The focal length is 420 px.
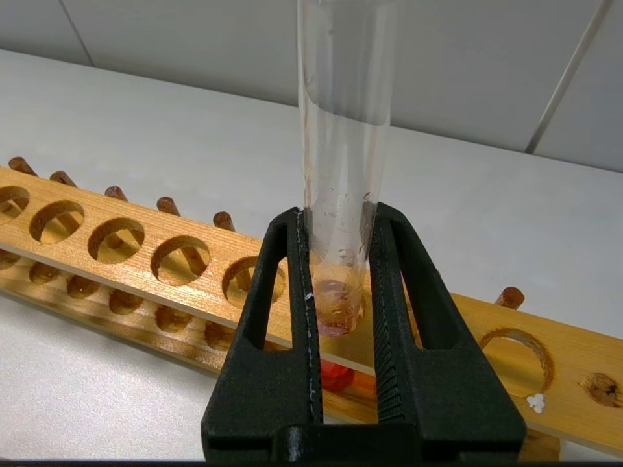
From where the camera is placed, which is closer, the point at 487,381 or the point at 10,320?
the point at 487,381

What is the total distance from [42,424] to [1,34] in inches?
15.77

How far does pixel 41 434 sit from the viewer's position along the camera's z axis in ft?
0.66

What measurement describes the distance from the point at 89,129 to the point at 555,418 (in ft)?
1.19

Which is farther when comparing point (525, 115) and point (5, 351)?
point (525, 115)

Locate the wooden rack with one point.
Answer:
(79,214)

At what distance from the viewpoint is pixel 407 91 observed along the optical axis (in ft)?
1.00

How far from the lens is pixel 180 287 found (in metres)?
0.15

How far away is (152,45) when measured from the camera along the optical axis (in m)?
0.36

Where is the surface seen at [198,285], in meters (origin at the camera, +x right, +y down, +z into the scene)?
(-0.041, 0.019, 0.151)

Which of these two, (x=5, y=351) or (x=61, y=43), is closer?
(x=5, y=351)

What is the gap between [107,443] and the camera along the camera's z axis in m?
0.20

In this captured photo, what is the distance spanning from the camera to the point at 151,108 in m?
0.35

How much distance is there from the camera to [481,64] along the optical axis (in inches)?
10.64

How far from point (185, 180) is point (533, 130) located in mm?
245

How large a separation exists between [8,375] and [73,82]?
0.900 feet

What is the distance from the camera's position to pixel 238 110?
34.8 cm

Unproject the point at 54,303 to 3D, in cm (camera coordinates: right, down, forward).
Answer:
(-14.4, 3.9, 23.2)
